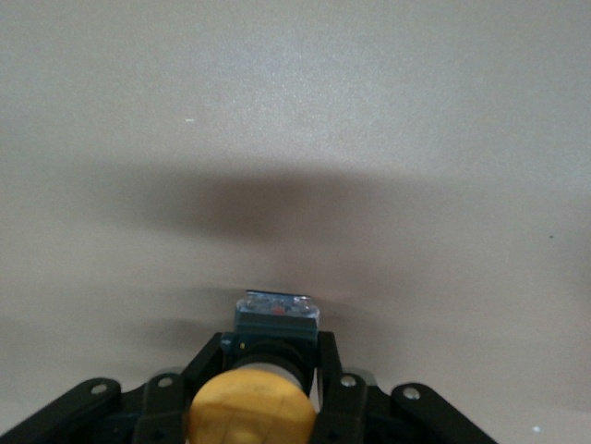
pixel column 382, row 55 distance to camera	15.3 cm
pixel column 197, row 399 depth estimate	10.2 cm
camera-to-pixel column 527, row 61 distance	15.4 cm
pixel column 90, row 269 z distance from camera	16.9 cm
pixel column 341, row 327 depth from viewpoint	17.6 cm
pixel column 59, row 66 z distance from camera	15.2 cm
lens-to-pixel column 193, row 153 distance	16.0 cm
